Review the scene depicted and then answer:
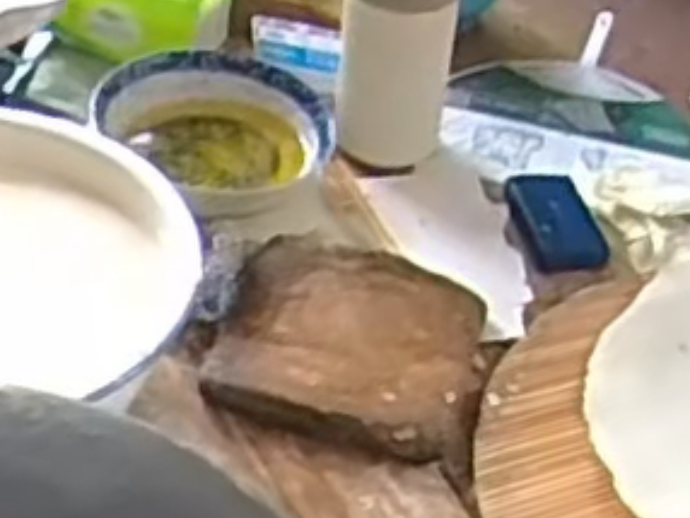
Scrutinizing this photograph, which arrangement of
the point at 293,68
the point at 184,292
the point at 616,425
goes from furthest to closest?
1. the point at 293,68
2. the point at 616,425
3. the point at 184,292

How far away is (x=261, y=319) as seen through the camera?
91.2cm

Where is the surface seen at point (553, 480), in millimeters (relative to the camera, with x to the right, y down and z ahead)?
(116, 123, 835)

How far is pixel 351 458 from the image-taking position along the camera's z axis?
846 millimetres

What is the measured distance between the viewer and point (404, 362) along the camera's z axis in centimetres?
88.3

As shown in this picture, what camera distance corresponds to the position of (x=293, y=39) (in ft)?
3.694

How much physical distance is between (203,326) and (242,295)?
0.034m

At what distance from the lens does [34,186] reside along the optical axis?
33.82 inches

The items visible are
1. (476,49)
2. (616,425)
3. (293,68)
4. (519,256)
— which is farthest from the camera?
(476,49)

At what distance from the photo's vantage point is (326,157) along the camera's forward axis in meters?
1.046

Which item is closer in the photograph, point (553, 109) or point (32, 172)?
point (32, 172)

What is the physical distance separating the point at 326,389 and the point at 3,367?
19.7 cm

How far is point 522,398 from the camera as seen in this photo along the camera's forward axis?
89.3 centimetres

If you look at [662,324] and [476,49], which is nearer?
[662,324]

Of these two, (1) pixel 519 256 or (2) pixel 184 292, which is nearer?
(2) pixel 184 292

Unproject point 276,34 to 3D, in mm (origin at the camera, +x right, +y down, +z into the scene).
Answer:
(-53, -174, 1136)

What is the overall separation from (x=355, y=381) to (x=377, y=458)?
0.047 m

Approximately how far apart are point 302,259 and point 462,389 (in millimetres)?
139

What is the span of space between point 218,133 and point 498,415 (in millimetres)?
313

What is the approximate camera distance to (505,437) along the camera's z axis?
86.4 centimetres

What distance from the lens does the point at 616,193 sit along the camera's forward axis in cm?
109.0

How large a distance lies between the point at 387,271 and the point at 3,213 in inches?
9.69

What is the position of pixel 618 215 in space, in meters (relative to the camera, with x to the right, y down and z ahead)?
(0.197, -0.032, 1.070)
